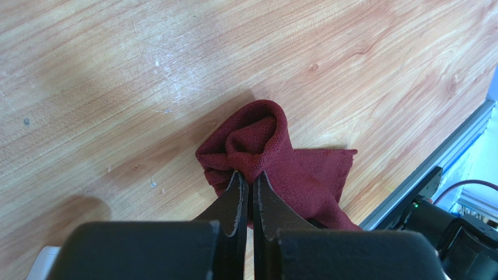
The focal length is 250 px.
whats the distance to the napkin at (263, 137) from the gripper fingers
2.3 cm

